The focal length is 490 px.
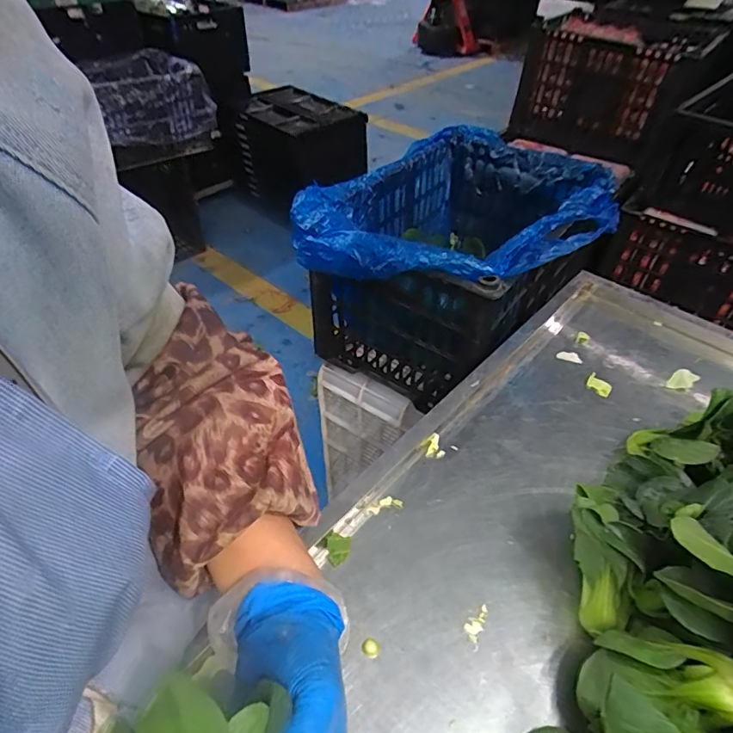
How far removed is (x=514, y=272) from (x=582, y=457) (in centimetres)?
26.1

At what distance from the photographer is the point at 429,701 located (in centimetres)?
34.8

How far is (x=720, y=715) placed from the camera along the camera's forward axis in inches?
10.98

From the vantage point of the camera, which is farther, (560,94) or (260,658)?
(560,94)

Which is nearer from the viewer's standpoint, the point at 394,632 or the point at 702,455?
the point at 394,632

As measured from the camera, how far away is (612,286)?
0.672 meters

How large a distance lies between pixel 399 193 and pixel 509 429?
538 mm

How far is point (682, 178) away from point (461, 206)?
520 mm

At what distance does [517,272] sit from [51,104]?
55.1 centimetres

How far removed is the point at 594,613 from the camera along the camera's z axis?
1.203 feet

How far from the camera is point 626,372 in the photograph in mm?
583

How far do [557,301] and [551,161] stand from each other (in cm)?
36.9

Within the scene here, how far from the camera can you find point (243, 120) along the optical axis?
6.829 feet

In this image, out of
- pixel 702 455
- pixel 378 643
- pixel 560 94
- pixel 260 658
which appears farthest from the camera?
pixel 560 94

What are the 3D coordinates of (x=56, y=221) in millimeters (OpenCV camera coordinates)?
(-113, -53, 177)

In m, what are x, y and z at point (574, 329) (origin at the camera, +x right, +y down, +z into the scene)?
(0.274, -0.049, 0.645)

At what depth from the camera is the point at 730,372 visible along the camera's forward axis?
0.588m

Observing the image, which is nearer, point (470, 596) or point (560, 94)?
point (470, 596)

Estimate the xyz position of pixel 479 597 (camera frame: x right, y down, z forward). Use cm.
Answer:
(9.2, 18.7, 39.6)

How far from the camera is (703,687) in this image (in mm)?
282

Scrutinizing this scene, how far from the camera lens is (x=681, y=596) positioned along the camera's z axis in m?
0.311

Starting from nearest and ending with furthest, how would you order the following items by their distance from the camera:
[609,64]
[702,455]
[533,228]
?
1. [702,455]
2. [533,228]
3. [609,64]

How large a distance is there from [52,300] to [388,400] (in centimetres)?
71.5
